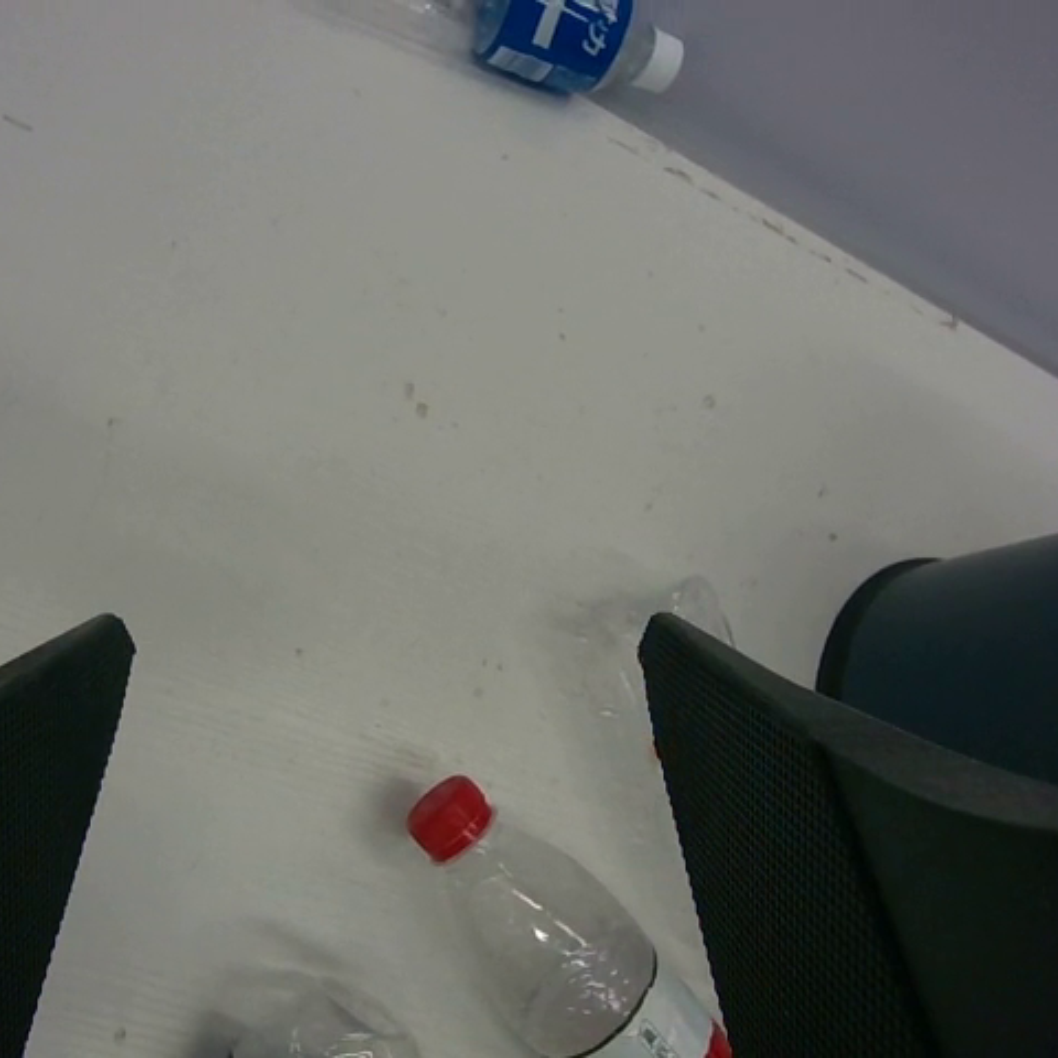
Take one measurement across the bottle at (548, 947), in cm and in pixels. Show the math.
Actual span: about 6.3 cm
Endpoints: (492, 993), (612, 896)
Span in the image = sqrt((612 - 492)^2 + (993 - 896)^2) = 154 px
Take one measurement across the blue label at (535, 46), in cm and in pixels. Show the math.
Actual span: about 7.8 cm
Endpoints: (477, 46), (620, 46)
Span in the image = 620 - 477 = 143 px
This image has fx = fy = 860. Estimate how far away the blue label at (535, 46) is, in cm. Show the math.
Depth = focal length * actual span / span in the image = 860 * 7.8 / 143 = 46.9 cm
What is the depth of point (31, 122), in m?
0.380
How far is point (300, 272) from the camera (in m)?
0.412
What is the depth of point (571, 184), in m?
0.492
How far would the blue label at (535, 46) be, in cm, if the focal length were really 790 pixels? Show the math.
Depth = focal length * actual span / span in the image = 790 * 7.8 / 143 = 43.1 cm
